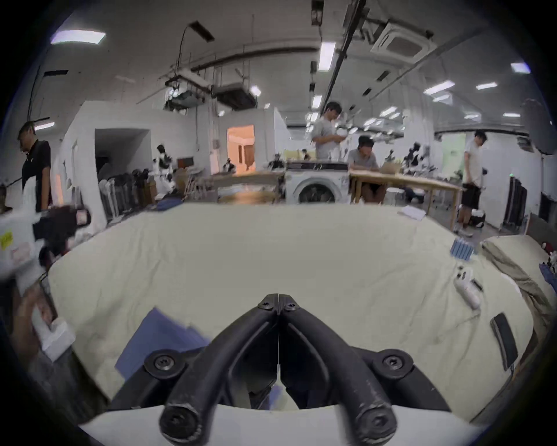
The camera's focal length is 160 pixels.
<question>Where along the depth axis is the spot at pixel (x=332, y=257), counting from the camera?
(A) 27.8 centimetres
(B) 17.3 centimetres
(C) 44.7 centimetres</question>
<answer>(C) 44.7 centimetres</answer>
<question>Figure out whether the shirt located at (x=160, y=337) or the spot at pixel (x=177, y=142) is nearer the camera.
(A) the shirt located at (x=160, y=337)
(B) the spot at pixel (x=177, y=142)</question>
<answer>(A) the shirt located at (x=160, y=337)</answer>
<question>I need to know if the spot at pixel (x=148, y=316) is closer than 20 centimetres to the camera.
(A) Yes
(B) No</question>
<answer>(B) No</answer>
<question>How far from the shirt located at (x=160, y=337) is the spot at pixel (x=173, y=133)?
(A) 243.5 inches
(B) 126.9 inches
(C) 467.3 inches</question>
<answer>(A) 243.5 inches</answer>
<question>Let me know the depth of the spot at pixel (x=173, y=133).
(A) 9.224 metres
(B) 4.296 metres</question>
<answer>(B) 4.296 metres</answer>
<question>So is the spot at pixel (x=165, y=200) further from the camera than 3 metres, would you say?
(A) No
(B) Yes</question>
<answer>(A) No</answer>
